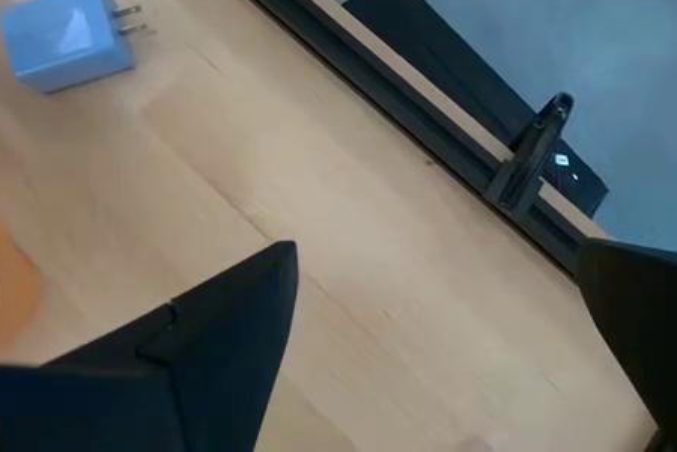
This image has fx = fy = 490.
1. Turning the camera which way, right or left, would fail to move the blue plug adapter toward the centre of the frame?
A) left B) right
B
2. If a hook dragged the blue plug adapter horizontally until it reached the nearer side edge of the picture, would it move right or left?
A) left B) right
A
